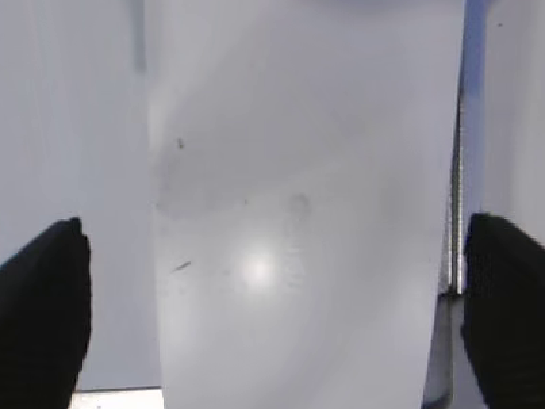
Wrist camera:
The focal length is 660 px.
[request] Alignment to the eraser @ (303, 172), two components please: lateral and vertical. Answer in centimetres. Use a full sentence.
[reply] The planar move that aligns the end effector with the eraser @ (303, 172) is 0.7 centimetres right and 0.3 centimetres up.
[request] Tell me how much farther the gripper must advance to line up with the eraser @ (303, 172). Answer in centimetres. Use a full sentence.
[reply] Along the tool axis, the eraser @ (303, 172) sits beyond the tool tip by 2.7 centimetres.
